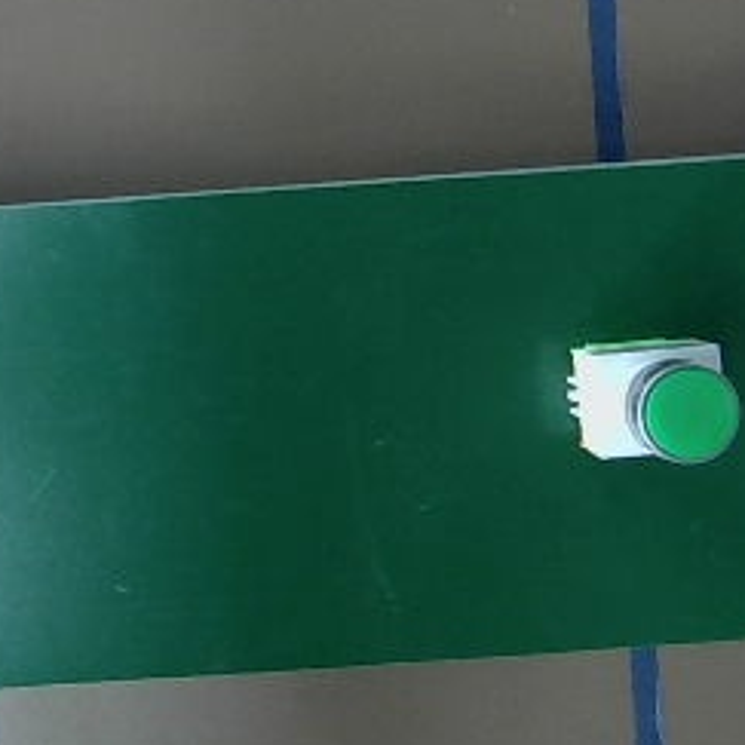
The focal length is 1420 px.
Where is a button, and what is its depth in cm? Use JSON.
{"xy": [660, 409], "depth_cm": 37.8}
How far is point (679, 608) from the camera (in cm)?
43.8
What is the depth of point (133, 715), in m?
0.51
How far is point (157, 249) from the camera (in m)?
0.43
